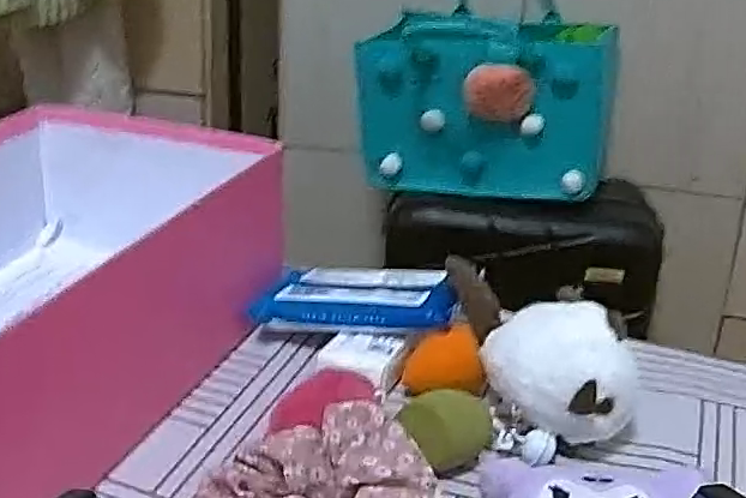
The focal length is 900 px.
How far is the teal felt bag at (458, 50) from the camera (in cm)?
106.4
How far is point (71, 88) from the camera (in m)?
1.346
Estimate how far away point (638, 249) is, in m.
1.045
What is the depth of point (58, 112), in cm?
57.8
